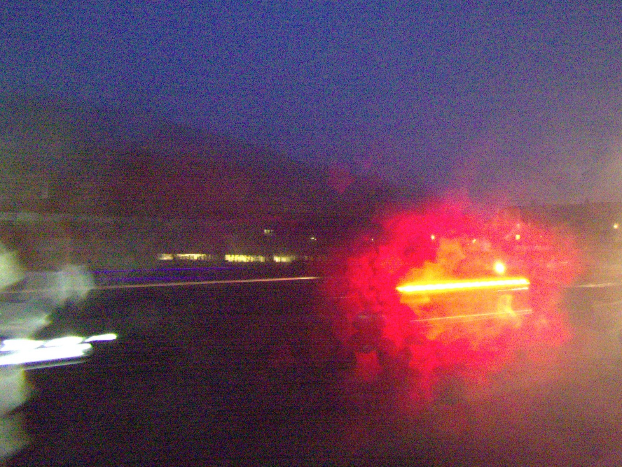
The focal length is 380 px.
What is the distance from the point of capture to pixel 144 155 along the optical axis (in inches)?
867

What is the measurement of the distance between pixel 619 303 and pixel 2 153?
117 feet

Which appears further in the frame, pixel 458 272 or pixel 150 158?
pixel 150 158

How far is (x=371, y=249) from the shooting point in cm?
333

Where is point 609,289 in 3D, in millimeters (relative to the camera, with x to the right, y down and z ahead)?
(9191, 1665, 11394)

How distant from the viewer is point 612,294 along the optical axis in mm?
9611

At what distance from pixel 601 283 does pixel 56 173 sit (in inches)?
1379

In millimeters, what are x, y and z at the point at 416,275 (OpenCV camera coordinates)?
(871, 332, 3120)

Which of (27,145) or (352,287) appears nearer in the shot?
(352,287)

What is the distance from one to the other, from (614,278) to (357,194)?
61.6ft

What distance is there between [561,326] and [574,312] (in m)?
3.98

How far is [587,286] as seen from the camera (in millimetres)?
11415

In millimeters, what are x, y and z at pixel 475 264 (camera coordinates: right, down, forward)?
(1551, 285, 3541)

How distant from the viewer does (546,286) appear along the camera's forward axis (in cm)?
1061

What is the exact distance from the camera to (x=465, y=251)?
3.62 meters

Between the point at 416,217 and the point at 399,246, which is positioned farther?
the point at 416,217

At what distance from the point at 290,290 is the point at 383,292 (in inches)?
28.5

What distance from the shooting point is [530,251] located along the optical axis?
4415cm

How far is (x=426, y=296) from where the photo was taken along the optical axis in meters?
3.16

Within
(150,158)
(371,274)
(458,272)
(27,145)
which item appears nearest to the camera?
(371,274)

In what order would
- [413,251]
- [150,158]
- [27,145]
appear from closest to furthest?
[413,251], [150,158], [27,145]

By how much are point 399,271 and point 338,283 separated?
2.52 ft

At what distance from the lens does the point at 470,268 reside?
347 cm
